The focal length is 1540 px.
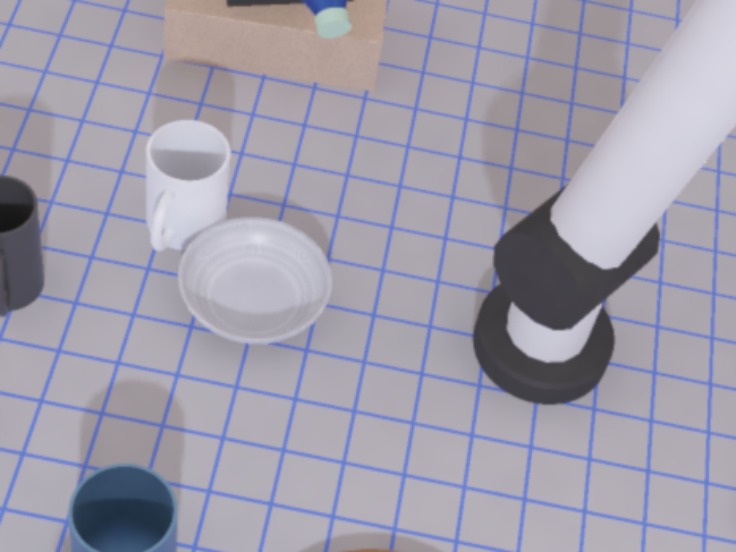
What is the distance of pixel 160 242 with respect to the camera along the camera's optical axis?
4.704 feet

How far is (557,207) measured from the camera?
1.29 m

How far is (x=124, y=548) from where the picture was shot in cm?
129.7

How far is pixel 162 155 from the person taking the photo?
4.841 feet

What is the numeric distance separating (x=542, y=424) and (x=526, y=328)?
0.309 feet

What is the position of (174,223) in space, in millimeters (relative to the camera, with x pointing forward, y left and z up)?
(1461, 182, 49)

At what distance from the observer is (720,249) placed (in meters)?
1.57

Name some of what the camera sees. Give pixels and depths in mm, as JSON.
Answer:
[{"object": "mug", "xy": [2, 257], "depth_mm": 1344}, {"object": "box", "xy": [271, 26], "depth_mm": 1583}]

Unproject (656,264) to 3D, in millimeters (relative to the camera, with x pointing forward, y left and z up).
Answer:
(1550, -291, 11)

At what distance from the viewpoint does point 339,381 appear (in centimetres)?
142.4

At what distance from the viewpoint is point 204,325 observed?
4.599 feet

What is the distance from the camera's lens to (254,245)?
1488mm
